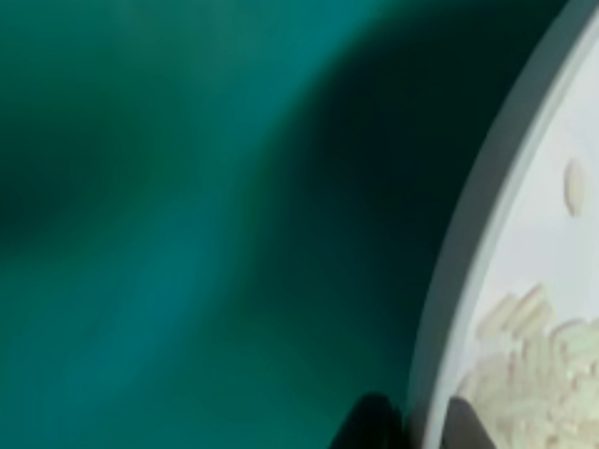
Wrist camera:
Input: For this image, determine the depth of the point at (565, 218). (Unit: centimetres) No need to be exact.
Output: 10 centimetres
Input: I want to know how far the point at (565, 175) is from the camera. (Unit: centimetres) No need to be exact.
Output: 10 centimetres
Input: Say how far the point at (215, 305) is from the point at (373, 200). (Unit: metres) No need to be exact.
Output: 0.04 metres
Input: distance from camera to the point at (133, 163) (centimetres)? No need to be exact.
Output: 15 centimetres
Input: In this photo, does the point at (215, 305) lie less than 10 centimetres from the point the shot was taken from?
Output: no
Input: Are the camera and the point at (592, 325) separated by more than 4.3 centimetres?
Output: yes
